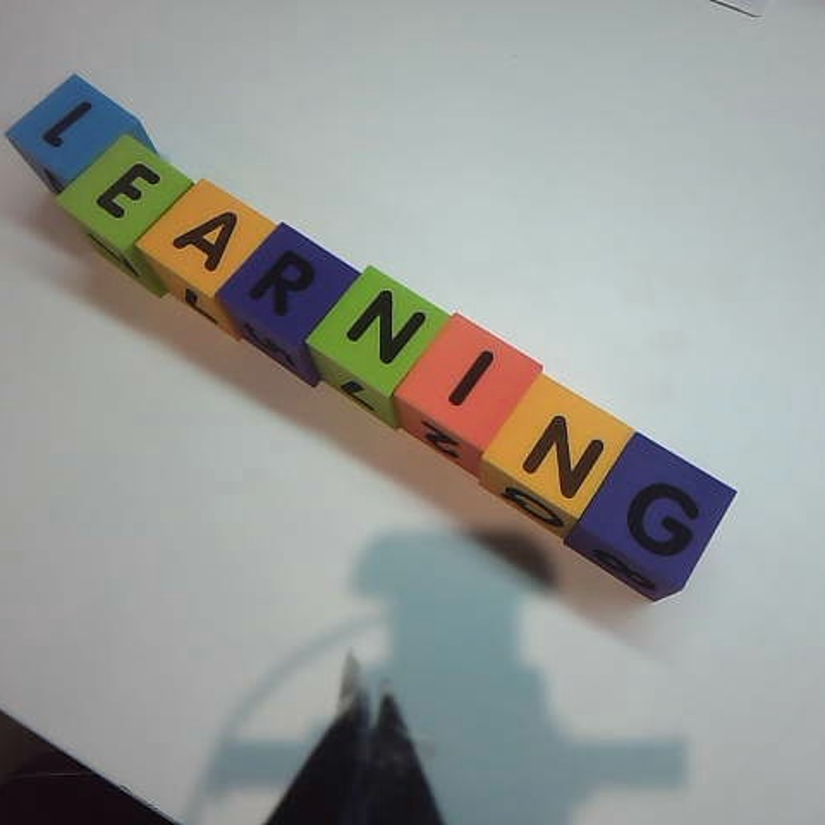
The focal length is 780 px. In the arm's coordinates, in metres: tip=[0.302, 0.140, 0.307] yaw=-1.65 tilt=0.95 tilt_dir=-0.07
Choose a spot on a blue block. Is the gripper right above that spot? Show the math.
Blue block: pixel (78, 121)
Where the gripper would land: (435, 732)
Gap right in the image ≈ -0.192 m
Gap up in the image ≈ 0.291 m
Image right, in the arm's axes = (cos(yaw), sin(yaw)) = (cos(-1.65), sin(-1.65)) = (-0.079, -0.997)
Image up, in the arm's axes = (-sin(yaw), cos(yaw)) = (0.997, -0.079)
Move = gap right × image right + gap up × image up = -0.192 × (-0.079, -0.997) + 0.291 × (0.997, -0.079) = (0.305, 0.168) m
Target = tip + move = (0.302, 0.140) + (0.305, 0.168) = (0.607, 0.308) m
Length of the move = √(0.305² + 0.168²) = 0.348 m
Lined up (within 0.02 m)? 0.348 ≥ 0.02, so no
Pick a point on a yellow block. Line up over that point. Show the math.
Yellow block: pixel (559, 446)
Where the gripper would land: (435, 732)
Gap right in the image ≈ 0.054 m
Gap up in the image ≈ 0.119 m
Image right, in the arm's axes = (cos(yaw), sin(yaw)) = (cos(-1.65), sin(-1.65)) = (-0.079, -0.997)
Image up, in the arm's axes = (-sin(yaw), cos(yaw)) = (0.997, -0.079)
Move = gap right × image right + gap up × image up = 0.054 × (-0.079, -0.997) + 0.119 × (0.997, -0.079) = (0.114, -0.063) m
Target = tip + move = (0.302, 0.140) + (0.114, -0.063) = (0.416, 0.077) m
Length of the move = √(0.114² + (-0.063)²) = 0.130 m
Lined up before moving (within 0.02 m)? 0.130 ≥ 0.02, so no
